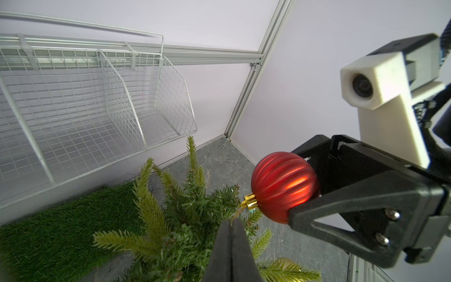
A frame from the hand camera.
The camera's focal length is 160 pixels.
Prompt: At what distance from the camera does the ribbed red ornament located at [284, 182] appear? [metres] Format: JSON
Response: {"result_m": 0.116}

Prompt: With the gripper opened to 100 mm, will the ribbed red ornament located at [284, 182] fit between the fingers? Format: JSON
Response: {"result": true}

